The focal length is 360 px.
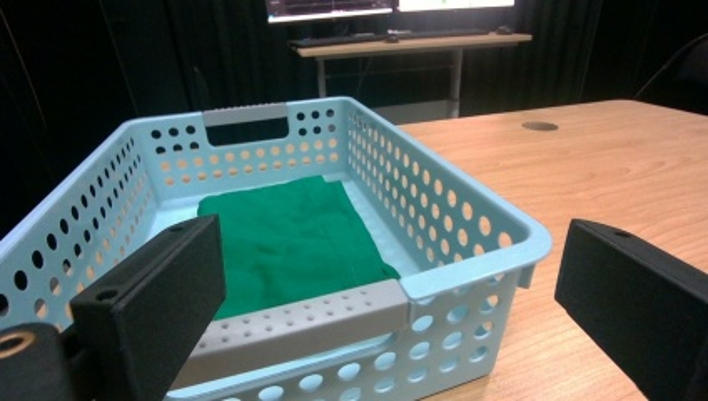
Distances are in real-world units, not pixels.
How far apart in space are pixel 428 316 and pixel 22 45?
1.40 metres

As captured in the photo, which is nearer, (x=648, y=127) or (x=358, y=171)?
(x=358, y=171)

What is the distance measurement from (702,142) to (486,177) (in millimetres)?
299

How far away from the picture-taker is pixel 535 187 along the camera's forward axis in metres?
0.36

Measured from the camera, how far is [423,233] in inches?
9.26

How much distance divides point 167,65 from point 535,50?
6.035 ft

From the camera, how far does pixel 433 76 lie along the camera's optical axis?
6.906 feet

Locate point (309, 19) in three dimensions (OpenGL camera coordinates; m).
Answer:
(-0.199, 0.846, -1.684)

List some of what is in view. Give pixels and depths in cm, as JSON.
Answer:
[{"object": "light blue perforated basket", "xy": [466, 219], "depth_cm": 18.5}, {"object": "folded green cloth", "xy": [288, 239], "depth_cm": 24.5}]

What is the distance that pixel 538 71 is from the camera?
2036 millimetres

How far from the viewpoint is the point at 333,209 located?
0.920 feet

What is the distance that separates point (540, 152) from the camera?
0.44 meters

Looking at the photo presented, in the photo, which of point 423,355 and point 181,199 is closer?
point 423,355

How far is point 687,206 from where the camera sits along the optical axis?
311mm

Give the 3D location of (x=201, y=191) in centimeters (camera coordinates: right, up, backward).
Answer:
(-15.3, 0.9, -36.5)

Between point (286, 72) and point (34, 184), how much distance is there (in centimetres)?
112.9

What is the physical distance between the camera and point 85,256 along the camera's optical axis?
0.667 ft

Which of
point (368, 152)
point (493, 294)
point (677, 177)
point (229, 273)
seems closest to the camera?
point (493, 294)
